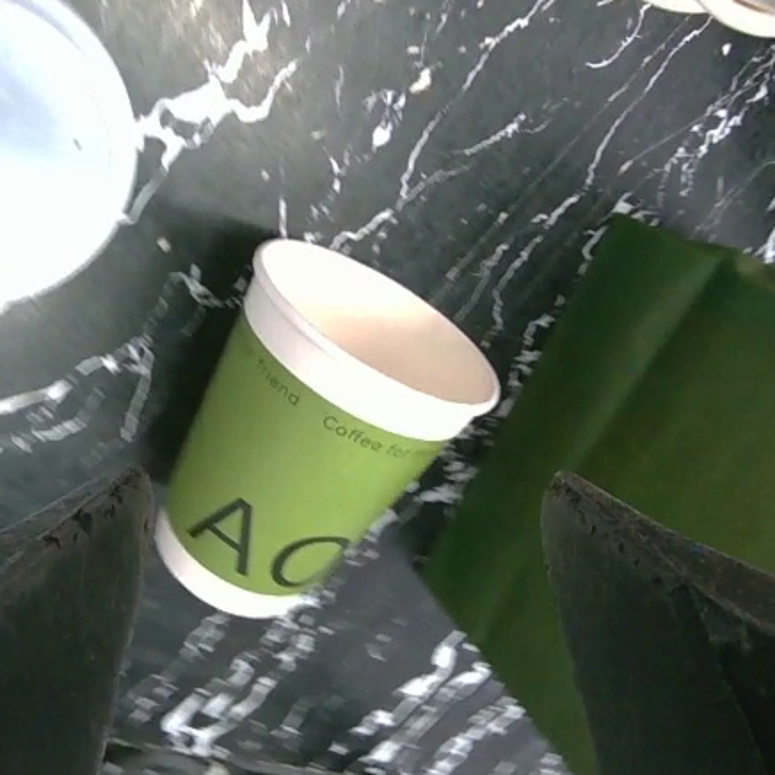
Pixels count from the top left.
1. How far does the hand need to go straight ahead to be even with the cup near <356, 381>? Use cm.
5.4 cm
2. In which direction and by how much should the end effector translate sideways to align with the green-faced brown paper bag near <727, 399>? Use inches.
Right: 5.3 in
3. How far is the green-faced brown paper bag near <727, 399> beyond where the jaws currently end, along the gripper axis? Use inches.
3.6 in
